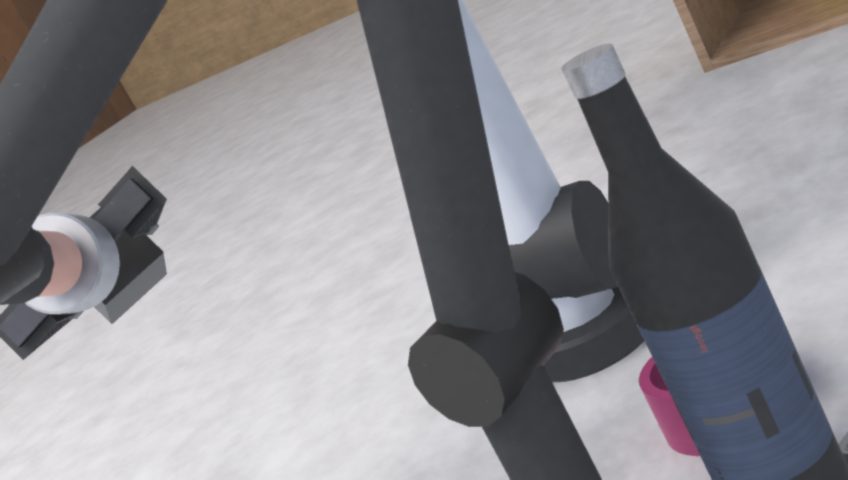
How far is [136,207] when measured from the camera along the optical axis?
80.4 cm

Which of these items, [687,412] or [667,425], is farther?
[667,425]

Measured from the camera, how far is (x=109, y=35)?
577 millimetres

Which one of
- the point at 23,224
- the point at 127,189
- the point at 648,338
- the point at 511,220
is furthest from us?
the point at 511,220

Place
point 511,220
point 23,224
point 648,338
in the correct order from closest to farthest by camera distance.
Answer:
point 23,224, point 648,338, point 511,220

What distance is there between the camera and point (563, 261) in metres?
0.999

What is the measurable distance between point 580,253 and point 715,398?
1.017ft

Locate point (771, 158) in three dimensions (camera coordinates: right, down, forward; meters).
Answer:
(0.353, -0.083, 1.271)

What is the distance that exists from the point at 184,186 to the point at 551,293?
190.6 cm

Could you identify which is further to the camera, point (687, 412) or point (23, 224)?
point (687, 412)

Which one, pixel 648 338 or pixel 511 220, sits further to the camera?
pixel 511 220

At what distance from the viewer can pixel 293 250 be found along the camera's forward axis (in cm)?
184.7

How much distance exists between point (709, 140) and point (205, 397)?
0.644 meters

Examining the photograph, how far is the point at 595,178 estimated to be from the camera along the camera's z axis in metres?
1.480

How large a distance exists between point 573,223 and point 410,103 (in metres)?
0.418

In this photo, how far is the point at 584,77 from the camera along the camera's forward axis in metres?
0.658

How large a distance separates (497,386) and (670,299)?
107mm

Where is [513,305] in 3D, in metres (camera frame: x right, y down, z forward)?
(0.048, 0.035, 0.664)

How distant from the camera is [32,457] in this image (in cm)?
154.6

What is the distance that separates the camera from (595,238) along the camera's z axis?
3.349 feet

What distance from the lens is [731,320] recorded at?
0.676 m

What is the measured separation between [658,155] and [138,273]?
14.50 inches

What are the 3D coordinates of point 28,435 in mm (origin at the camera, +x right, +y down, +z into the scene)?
(-518, 256, 1640)
